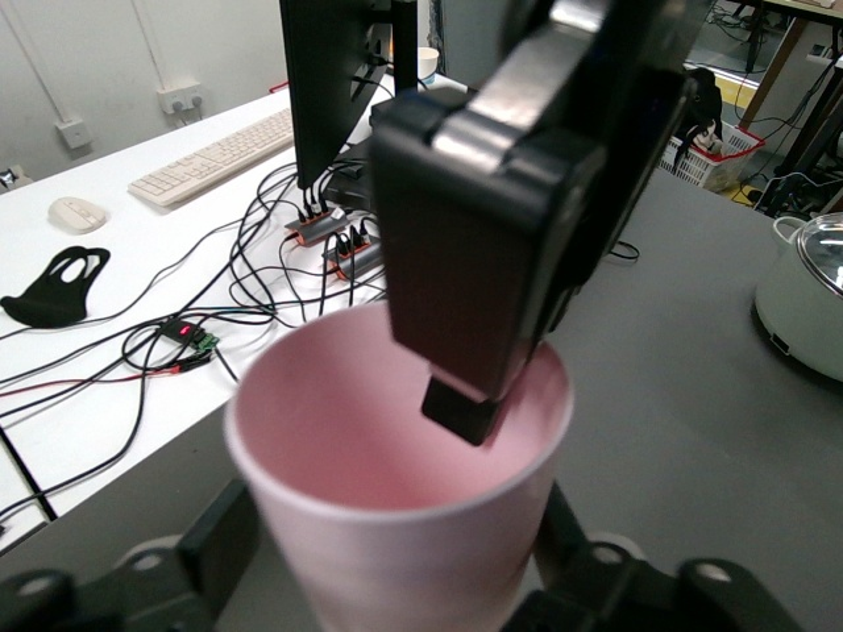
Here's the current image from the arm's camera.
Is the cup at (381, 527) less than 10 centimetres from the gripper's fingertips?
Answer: yes
